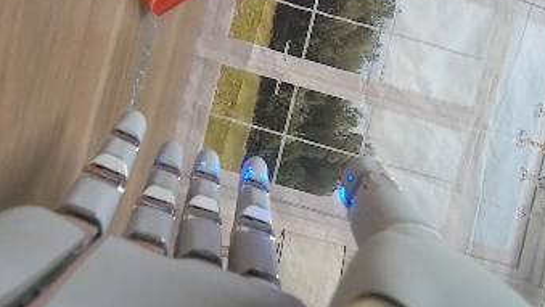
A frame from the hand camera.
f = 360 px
Of the two, pixel (521,50) and pixel (52,147), the one nearest the camera is pixel (52,147).
Of the two, pixel (119,7) and pixel (227,153), the one nearest the camera is pixel (119,7).
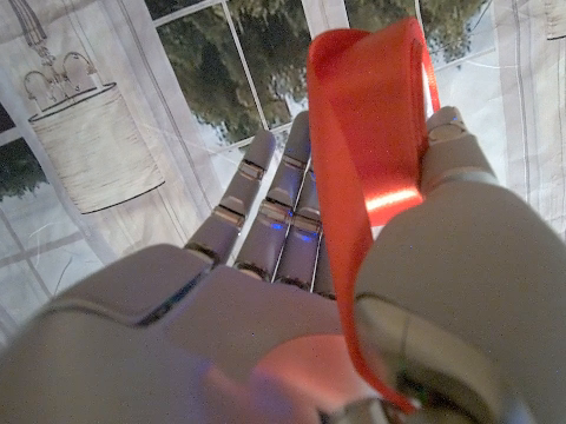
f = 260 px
Of the two, pixel (226,71) and pixel (107,233), the one nearest the camera is pixel (226,71).
